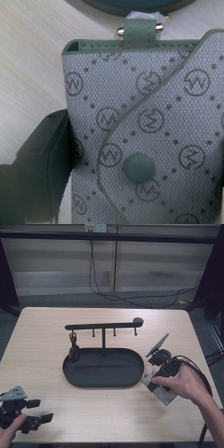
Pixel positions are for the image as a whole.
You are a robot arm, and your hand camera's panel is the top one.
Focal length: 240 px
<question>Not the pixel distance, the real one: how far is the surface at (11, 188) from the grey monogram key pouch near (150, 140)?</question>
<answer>Approximately 4.2 centimetres.</answer>
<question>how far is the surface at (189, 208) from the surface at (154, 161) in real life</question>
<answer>2.1 centimetres</answer>
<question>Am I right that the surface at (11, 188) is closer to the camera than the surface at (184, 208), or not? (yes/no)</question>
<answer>Yes</answer>
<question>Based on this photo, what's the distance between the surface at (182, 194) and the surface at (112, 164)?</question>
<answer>Estimated: 2.5 centimetres.</answer>
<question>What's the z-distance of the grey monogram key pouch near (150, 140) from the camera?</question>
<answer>Looks like 7.8 centimetres.</answer>
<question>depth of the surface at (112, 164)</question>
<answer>Somewhere near 8.1 centimetres.</answer>
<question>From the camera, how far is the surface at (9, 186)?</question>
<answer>The depth is 6.2 centimetres.</answer>
